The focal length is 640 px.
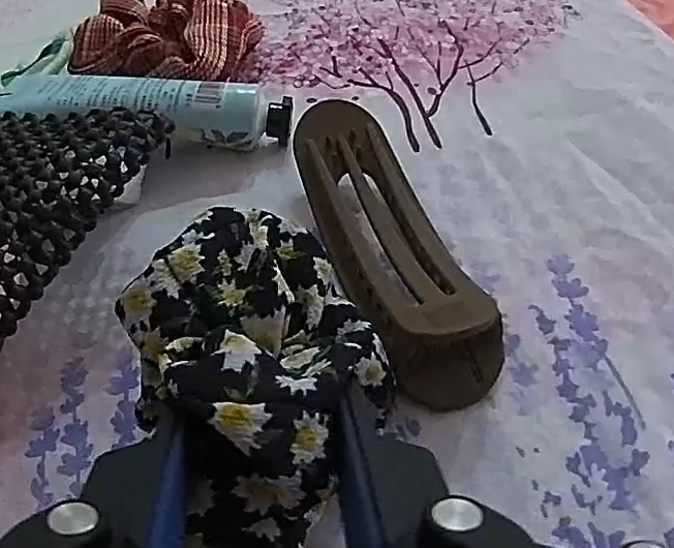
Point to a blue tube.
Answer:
(154, 97)

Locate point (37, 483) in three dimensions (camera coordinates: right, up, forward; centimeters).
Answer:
(-7.5, -5.5, 14.3)

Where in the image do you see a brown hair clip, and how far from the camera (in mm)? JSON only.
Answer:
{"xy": [403, 248], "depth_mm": 168}

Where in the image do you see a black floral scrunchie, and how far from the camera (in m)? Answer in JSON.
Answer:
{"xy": [257, 352], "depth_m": 0.106}

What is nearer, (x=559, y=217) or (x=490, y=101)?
(x=559, y=217)

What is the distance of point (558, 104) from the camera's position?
0.739ft

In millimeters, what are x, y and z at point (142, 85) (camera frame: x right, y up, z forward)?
(-68, 67, 211)

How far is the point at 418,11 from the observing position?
0.287 meters

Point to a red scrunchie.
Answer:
(164, 31)

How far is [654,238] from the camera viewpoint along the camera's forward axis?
176mm

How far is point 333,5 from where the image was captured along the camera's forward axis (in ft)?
0.988

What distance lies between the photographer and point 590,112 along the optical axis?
0.722ft

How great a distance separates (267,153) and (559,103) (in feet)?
0.366

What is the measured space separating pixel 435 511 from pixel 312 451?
0.097ft

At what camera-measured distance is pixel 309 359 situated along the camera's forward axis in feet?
0.365

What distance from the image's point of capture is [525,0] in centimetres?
28.6

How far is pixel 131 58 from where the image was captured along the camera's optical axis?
0.234m

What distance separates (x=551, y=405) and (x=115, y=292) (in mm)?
128

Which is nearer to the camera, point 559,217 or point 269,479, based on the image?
point 269,479

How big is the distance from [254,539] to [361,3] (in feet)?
0.872

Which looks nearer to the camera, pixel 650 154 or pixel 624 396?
pixel 624 396
